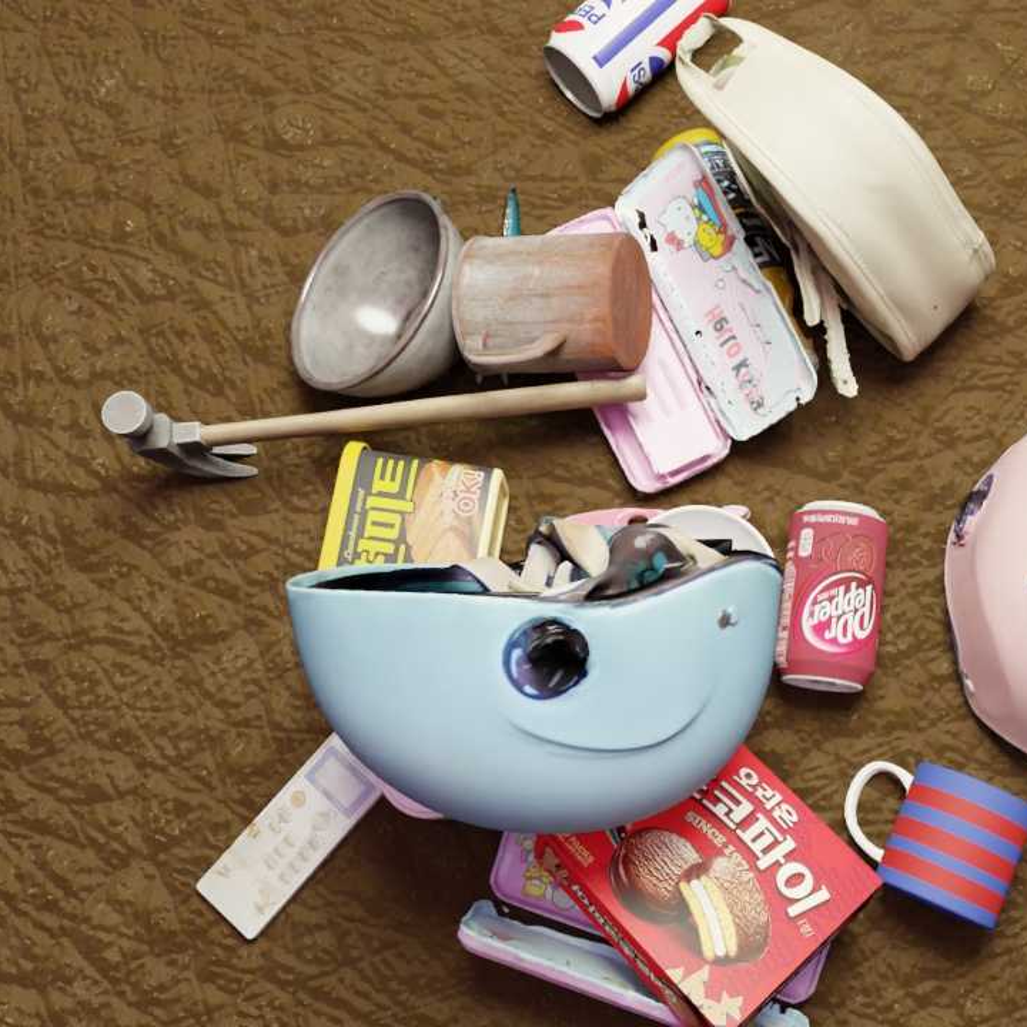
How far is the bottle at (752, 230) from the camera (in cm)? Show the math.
Edges: (654, 154), (819, 367)
True span ≈ 18.5 cm
Span in the image = √((819 - 654)² + (367 - 154)²) = 269 px
Focal length ≈ 1310 px
Depth = focal length × true span / span in the image = 1310 × 18.5 / 269 = 90.1 cm
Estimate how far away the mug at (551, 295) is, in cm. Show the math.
Edges: (451, 305), (652, 305)
True span ≈ 12.6 cm
Span in the image = 652 - 451 = 201 px
Depth = focal length × true span / span in the image = 1310 × 12.6 / 201 = 82.1 cm
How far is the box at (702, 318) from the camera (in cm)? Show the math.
Edges: (587, 214), (724, 458)
True span ≈ 18.9 cm
Span in the image = √((724 - 587)² + (458 - 214)²) = 280 px
Depth = focal length × true span / span in the image = 1310 × 18.9 / 280 = 88.4 cm
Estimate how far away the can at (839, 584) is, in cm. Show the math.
Edges: (841, 501), (822, 691)
True span ≈ 12.2 cm
Span in the image = √((841 - 822)² + (691 - 501)²) = 191 px
Depth = focal length × true span / span in the image = 1310 × 12.2 / 191 = 83.7 cm
